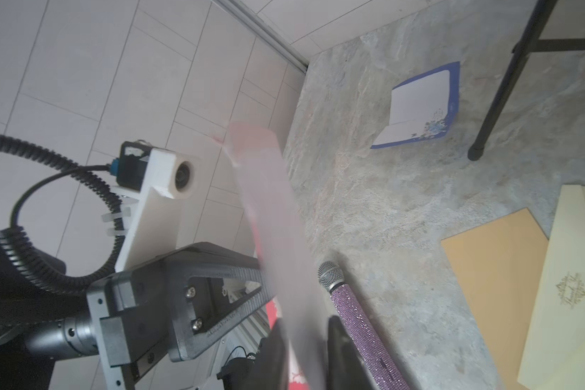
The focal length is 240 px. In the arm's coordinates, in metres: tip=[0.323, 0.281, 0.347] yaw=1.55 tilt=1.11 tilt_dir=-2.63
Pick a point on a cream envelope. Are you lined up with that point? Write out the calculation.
Cream envelope: pixel (579, 244)
Where the gripper would land if it went straight down: (490, 314)
Gap right in the image ≈ 0.103 m
Gap up in the image ≈ 0.070 m
Image right, in the arm's axes = (cos(yaw), sin(yaw)) = (cos(1.55), sin(1.55)) = (0.021, 1.000)
Image up, in the arm's axes = (-sin(yaw), cos(yaw)) = (-1.000, 0.021)
Move = gap right × image right + gap up × image up = 0.103 × (0.021, 1.000) + 0.070 × (-1.000, 0.021) = (-0.068, 0.104) m
Target = tip + move = (0.323, 0.281) + (-0.068, 0.104) = (0.255, 0.385) m
Distance to move = √((-0.068)² + 0.104²) = 0.124 m
Lined up (within 0.02 m)? 0.124 ≥ 0.02, so no
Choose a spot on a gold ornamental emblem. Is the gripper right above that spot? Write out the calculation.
Gold ornamental emblem: pixel (569, 291)
Where the gripper would land if it went straight down: (490, 314)
Gap right in the image ≈ 0.081 m
Gap up in the image ≈ 0.025 m
Image right, in the arm's axes = (cos(yaw), sin(yaw)) = (cos(1.55), sin(1.55)) = (0.021, 1.000)
Image up, in the arm's axes = (-sin(yaw), cos(yaw)) = (-1.000, 0.021)
Move = gap right × image right + gap up × image up = 0.081 × (0.021, 1.000) + 0.025 × (-1.000, 0.021) = (-0.023, 0.082) m
Target = tip + move = (0.323, 0.281) + (-0.023, 0.082) = (0.300, 0.363) m
Distance to move = √((-0.023)² + 0.082²) = 0.085 m
Lined up (within 0.02 m)? 0.085 ≥ 0.02, so no
